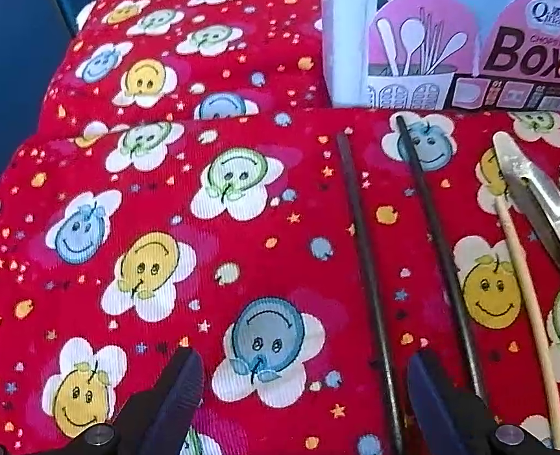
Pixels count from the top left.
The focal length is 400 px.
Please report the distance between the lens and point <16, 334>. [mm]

around 141 mm

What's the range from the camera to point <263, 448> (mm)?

around 115 mm

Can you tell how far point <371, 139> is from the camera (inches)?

around 7.0 in

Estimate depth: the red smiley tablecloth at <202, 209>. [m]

around 0.165 m

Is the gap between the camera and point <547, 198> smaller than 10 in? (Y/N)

Y

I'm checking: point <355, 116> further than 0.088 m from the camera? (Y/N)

Y

